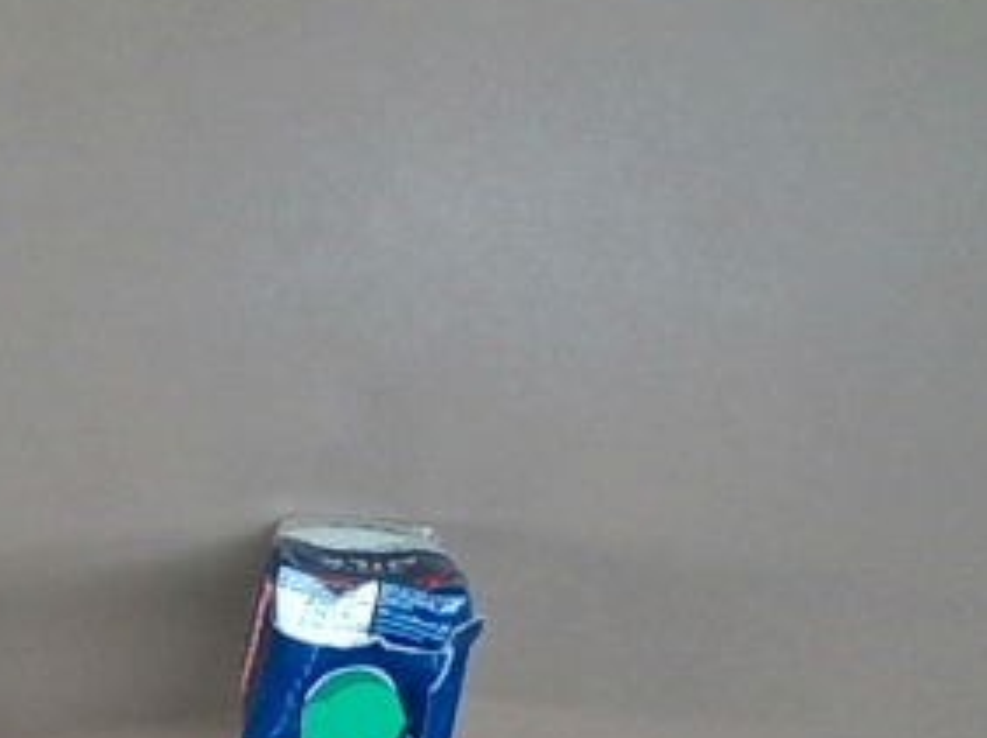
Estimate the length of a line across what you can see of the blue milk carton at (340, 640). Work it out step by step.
True size ≈ 7.3 cm
Endpoints: (252, 625), (462, 662)
Size in the image = √((462 − 252)² + (662 − 625)²) = 213 px
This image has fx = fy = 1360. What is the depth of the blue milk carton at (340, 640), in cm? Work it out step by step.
Depth = focal length × true size / size in the image = 1360 × 7.3 / 213 = 46.6 cm
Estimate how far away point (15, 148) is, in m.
0.603
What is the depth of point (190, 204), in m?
0.608
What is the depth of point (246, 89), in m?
0.600
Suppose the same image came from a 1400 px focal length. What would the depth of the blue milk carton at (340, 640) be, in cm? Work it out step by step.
Depth = focal length × true size / size in the image = 1400 × 7.3 / 213 = 48.0 cm
